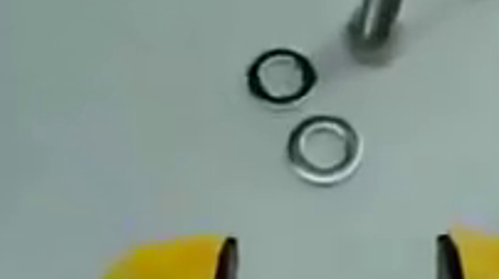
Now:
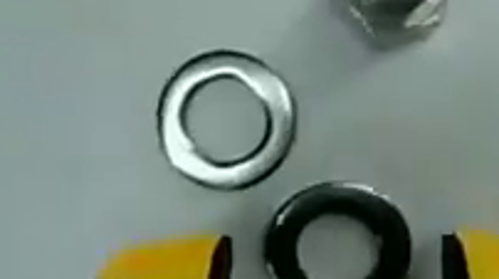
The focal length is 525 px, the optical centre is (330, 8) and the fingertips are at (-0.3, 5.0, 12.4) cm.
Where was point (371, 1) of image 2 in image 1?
[365, 37]
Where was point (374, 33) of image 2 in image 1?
[360, 54]
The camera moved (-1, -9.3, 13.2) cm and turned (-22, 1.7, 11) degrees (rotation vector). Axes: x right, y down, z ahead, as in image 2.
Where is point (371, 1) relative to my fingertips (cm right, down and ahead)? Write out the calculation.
Match in image 1: (365, 37)
Lens distortion: small
Without the rotation = (365, 37) rotated by (22, -1.7, -11) degrees = (336, -176)
Shift in y = -176 - 1 = -177 px
Pixels from centre = -176 - 8 = -184 px
Depth = (focal length * move down - pixels from centre * move ahead) / shift = (525 * (-9.3) - (-184) * 13.2) / (-177) = (-4882.5 - (-2428.8)) / (-177) = -2453.7 / (-177) = 13.9 cm
Right of the camera = (x - centre x) * depth / focal length = (371 - 330) * 13.9 / 525 = 1.1 cm
Down from the camera = (y - centre y) * depth / focal length = (1 - 8) * 13.9 / 525 = -0.2 cm
Offset = (right, down, depth) - fingertips = (1.1, -0.2, 13.9) - (-0.3, 5.0, 12.4) = (1.4, -5.2, 1.5) cm
Would the fingertips close on that exact spot? no
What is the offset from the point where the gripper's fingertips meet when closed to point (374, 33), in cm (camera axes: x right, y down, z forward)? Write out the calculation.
Match in image 1: (360, 54)
Lens distortion: small
Without the rotation = (360, 54) rotated by (22, -1.7, -11) degrees = (334, -157)
Shift in y = -157 - 33 = -190 px
Pixels from centre = -157 - 8 = -165 px
Depth = (focal length * move down - pixels from centre * move ahead) / shift = (525 * (-9.3) - (-165) * 13.2) / (-190) = (-4882.5 - (-2178)) / (-190) = -2704.5 / (-190) = 14.2 cm
Right of the camera = (x - centre x) * depth / focal length = (374 - 330) * 14.2 / 525 = 1.2 cm
Down from the camera = (y - centre y) * depth / focal length = (33 - 8) * 14.2 / 525 = 0.7 cm
Offset = (right, down, depth) - fingertips = (1.2, 0.7, 14.2) - (-0.3, 5.0, 12.4) = (1.5, -4.3, 1.8) cm
Would the fingertips close on that exact spot? no
